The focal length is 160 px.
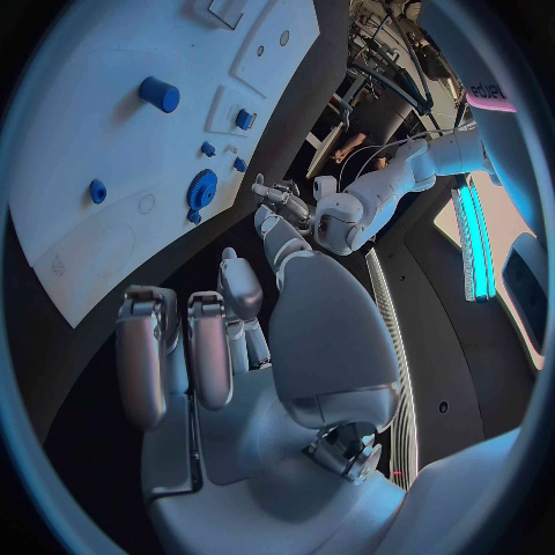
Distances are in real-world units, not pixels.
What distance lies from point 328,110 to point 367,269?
2138mm

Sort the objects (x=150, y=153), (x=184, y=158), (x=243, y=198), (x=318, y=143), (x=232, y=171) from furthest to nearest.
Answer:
(x=318, y=143), (x=243, y=198), (x=232, y=171), (x=184, y=158), (x=150, y=153)

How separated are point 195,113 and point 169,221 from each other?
0.440 feet

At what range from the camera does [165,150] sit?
0.420 feet

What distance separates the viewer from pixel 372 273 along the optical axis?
7.955 feet

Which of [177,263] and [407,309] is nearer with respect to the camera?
[177,263]

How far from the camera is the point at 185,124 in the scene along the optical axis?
0.418 ft

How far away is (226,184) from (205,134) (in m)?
0.138

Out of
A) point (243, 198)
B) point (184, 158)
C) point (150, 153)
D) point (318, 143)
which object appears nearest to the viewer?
point (150, 153)

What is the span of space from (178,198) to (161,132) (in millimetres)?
97

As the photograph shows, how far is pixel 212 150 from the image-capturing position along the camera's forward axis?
0.178 metres

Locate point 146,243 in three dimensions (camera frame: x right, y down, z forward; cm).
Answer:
(-18.4, -4.0, 18.2)

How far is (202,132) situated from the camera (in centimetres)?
15.8

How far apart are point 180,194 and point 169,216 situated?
0.032 metres

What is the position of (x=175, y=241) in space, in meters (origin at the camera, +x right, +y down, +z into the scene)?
(-0.185, -0.055, 0.259)

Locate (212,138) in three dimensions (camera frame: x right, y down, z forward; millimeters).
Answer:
(-86, -159, 179)

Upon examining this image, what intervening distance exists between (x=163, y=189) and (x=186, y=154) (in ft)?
0.153

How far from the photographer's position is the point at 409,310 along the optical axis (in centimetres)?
146.3

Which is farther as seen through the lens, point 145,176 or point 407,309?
point 407,309

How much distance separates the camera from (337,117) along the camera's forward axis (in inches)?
47.72

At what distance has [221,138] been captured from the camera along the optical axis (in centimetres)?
19.4

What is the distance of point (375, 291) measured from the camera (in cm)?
217.5

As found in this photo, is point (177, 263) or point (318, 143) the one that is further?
point (318, 143)
